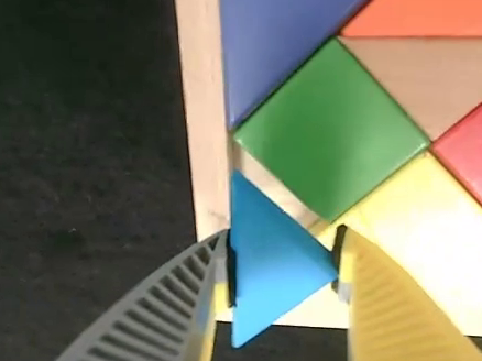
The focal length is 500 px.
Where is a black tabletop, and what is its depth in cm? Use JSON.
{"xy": [65, 132], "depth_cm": 13.9}
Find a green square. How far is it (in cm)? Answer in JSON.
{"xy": [330, 128], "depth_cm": 12.5}
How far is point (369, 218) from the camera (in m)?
0.13
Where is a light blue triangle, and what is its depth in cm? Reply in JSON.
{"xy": [267, 264], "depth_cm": 11.4}
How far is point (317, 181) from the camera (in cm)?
13.1
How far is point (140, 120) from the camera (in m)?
0.14
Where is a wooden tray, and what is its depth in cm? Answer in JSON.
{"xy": [187, 77], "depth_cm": 12.4}
